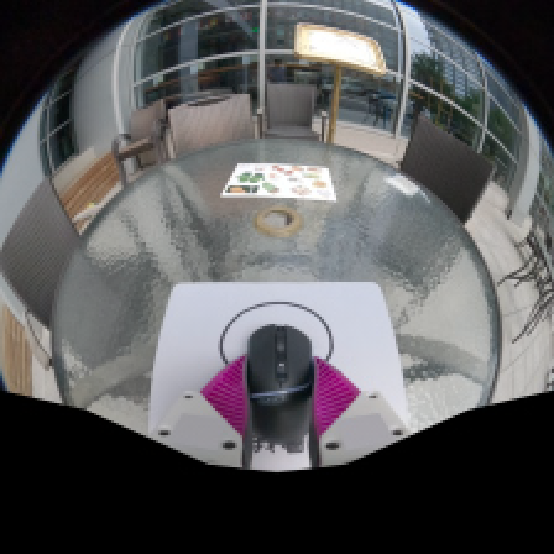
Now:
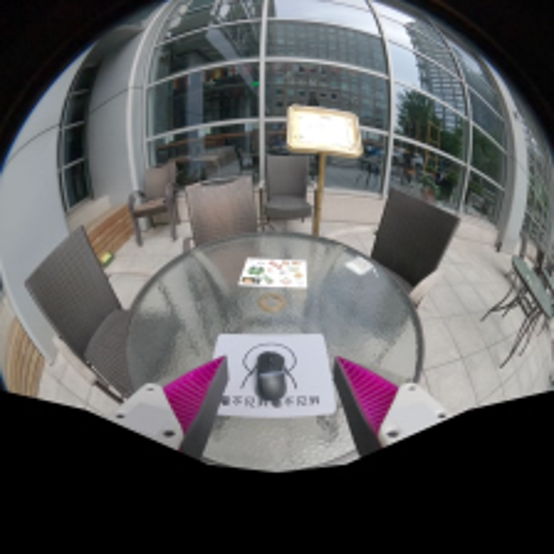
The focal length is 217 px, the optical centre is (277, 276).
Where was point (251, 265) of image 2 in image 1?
[243, 171]
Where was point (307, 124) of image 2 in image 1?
[319, 39]
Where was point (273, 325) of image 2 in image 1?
[281, 262]
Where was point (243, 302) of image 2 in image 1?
[230, 224]
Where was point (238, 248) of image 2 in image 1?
[226, 157]
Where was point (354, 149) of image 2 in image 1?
[377, 66]
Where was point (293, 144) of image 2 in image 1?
[302, 53]
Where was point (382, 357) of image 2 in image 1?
[463, 328]
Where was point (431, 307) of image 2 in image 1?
hidden
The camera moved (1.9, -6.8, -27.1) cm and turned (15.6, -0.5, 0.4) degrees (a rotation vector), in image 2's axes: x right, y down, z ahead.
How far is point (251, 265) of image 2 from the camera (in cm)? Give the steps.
In image 1: (243, 171)
Lens distortion: too large to triangulate
Depth by eye ≈ 76.5 cm
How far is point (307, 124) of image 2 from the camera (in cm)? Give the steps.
In image 1: (319, 39)
Lens distortion: too large to triangulate
Depth by eye ≈ 99.2 cm
